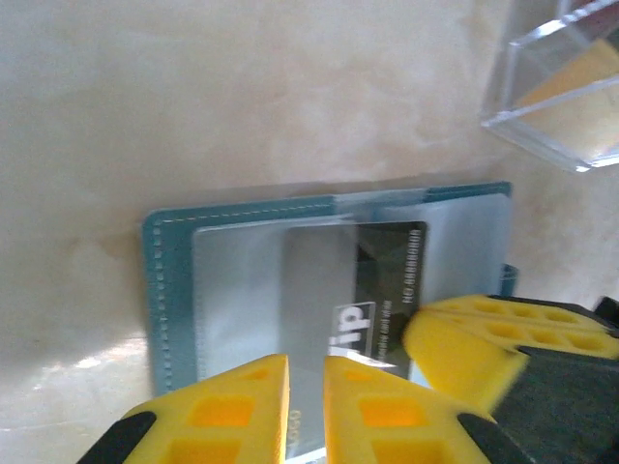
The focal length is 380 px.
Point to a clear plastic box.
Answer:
[571,87]

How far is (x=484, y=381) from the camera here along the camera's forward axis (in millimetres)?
113

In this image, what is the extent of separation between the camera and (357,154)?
0.421 feet

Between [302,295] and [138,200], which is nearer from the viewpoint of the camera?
[138,200]

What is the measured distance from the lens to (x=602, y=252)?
275 millimetres

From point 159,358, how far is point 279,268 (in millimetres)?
42

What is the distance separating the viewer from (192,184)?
101mm

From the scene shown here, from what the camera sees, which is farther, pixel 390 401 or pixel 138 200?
pixel 138 200

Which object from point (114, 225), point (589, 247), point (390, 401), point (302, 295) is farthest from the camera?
point (589, 247)

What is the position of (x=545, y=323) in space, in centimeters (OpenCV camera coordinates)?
(8.3, 3.0, 13.0)

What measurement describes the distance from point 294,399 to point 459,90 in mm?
131

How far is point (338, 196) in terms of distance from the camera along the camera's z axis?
0.413 feet

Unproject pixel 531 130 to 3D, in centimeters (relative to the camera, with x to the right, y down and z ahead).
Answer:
(10.3, -4.7, 17.0)

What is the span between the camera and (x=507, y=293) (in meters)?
0.189

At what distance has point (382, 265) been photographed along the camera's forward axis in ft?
0.430

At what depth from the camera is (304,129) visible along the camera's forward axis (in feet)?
0.376

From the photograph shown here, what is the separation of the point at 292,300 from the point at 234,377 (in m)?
0.046

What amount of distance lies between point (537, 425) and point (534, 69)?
13.6cm
